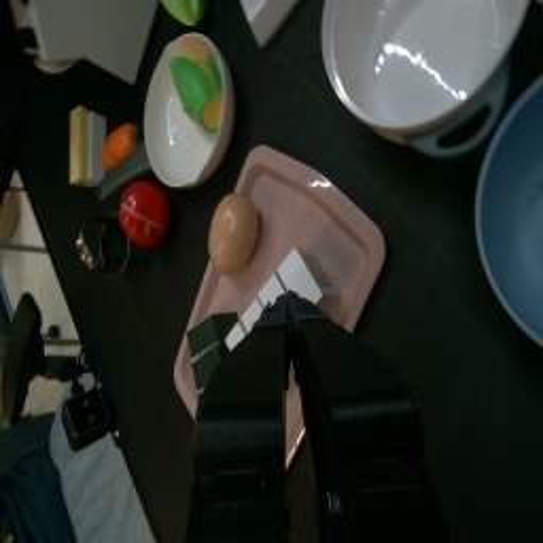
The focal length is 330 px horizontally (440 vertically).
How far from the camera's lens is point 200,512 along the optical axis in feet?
0.220

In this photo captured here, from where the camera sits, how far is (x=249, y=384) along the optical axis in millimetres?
81

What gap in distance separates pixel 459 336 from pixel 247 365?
19.5cm

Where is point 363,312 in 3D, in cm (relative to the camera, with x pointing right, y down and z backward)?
(7.2, 2.5, -26.5)

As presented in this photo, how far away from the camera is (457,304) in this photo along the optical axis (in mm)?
231

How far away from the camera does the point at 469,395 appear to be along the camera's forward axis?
0.223 m

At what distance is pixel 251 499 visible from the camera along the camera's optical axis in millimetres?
68

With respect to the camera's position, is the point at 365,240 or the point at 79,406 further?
the point at 79,406

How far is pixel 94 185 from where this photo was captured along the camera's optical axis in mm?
470

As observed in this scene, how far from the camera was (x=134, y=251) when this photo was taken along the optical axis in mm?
426

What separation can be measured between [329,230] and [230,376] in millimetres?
212

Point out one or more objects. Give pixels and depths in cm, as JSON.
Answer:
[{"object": "white round plate", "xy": [158, 128], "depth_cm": 37.9}, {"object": "flat pink rectangular tray", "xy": [351, 223], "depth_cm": 26.5}, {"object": "white bowl", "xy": [414, 64], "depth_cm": 24.9}, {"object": "small white stubby sushi roll", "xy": [295, 281], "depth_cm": 26.2}, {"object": "small red ball", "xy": [145, 208], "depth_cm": 36.3}, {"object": "blue dish", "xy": [512, 213], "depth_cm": 20.5}]

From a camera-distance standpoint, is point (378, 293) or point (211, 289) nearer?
point (378, 293)

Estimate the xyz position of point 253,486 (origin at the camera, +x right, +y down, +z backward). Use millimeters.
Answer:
(-4, 34, -70)

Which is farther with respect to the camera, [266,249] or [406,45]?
[266,249]

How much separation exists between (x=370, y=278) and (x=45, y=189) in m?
0.579

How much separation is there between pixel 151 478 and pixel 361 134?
0.363 meters

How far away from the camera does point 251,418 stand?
0.237ft
